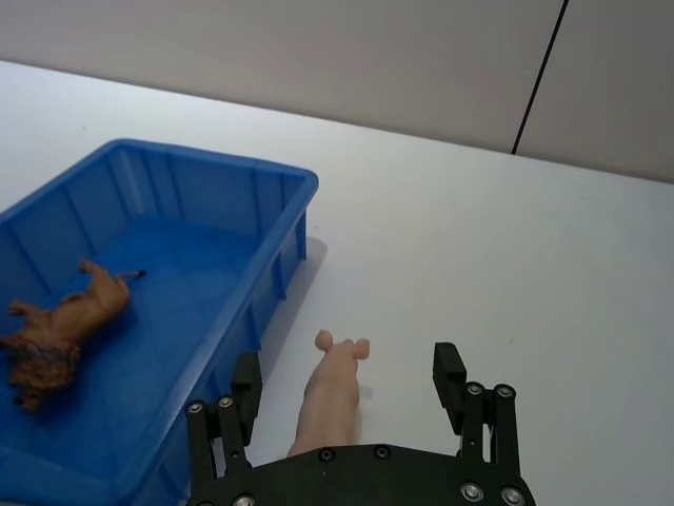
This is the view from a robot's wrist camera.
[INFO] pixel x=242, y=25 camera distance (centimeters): 50
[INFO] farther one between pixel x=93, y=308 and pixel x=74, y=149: pixel x=74, y=149
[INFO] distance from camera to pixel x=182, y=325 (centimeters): 29
